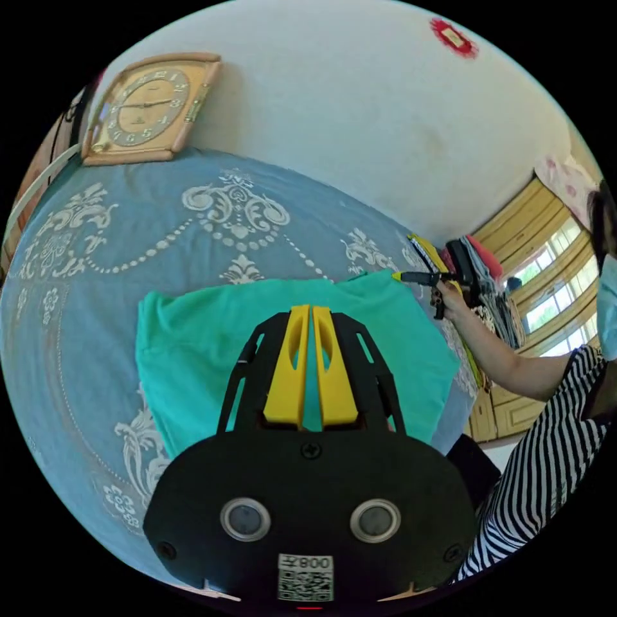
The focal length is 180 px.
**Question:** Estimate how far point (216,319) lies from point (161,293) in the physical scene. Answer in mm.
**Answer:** ~94 millimetres

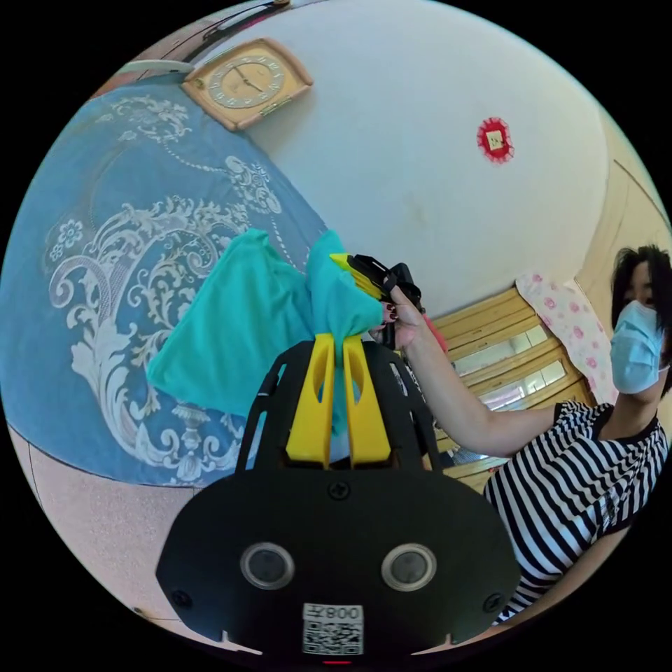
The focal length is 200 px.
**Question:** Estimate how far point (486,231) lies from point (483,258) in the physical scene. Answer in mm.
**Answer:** ~286 millimetres

